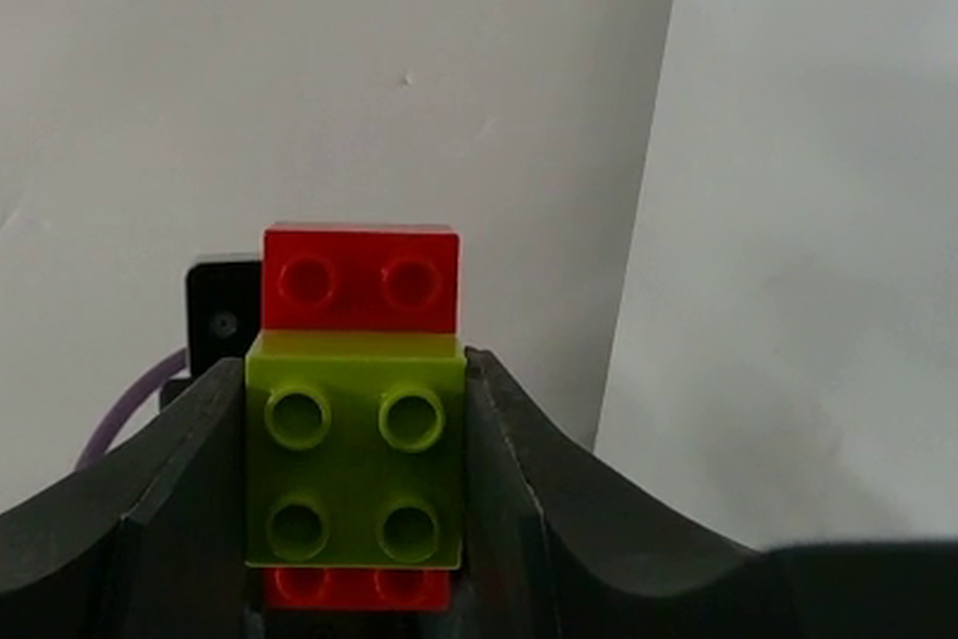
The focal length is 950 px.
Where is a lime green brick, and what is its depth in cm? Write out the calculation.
Location: (353, 411)
Opposite edges: (356, 332), (356, 566)
Span in the image = 566 - 332 = 234 px
Actual span ≈ 3.3 cm
Depth = focal length · actual span / span in the image = 950 · 3.3 / 234 = 13.4 cm
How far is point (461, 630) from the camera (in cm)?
19.3
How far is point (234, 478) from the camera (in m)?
0.12
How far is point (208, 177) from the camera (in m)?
0.69
